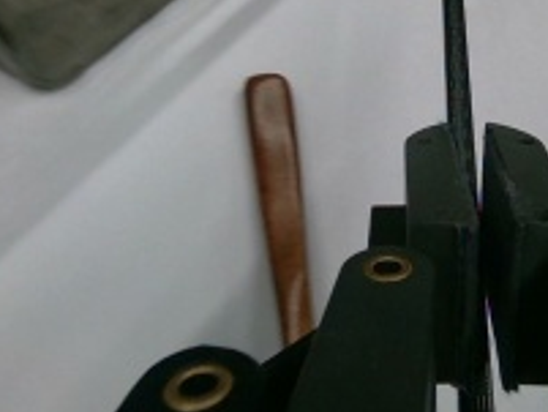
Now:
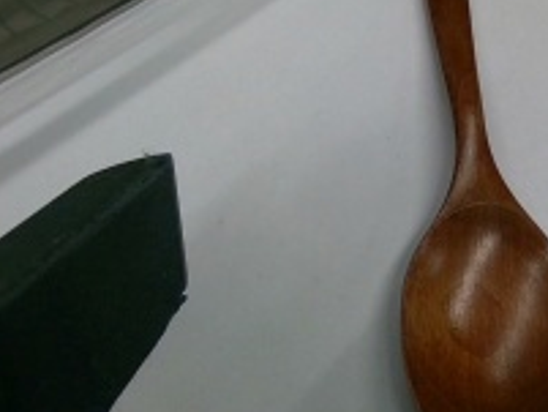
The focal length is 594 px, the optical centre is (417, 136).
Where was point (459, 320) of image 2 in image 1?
out of view
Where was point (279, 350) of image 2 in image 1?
out of view
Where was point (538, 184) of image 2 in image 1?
hidden
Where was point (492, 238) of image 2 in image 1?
out of view
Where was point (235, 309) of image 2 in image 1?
out of view
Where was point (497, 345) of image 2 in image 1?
out of view
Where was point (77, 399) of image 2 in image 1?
on the gripper
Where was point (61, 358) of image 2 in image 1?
on the gripper
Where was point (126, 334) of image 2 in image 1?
on the gripper
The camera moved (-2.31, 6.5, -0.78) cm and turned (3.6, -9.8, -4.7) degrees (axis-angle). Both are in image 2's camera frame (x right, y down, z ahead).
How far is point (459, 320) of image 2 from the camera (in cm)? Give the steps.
Match in image 1: out of view, so can't triangulate
Depth: about 13.0 cm
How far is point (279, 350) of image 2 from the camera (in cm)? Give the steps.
Match in image 1: out of view, so can't triangulate
Depth: about 13.4 cm
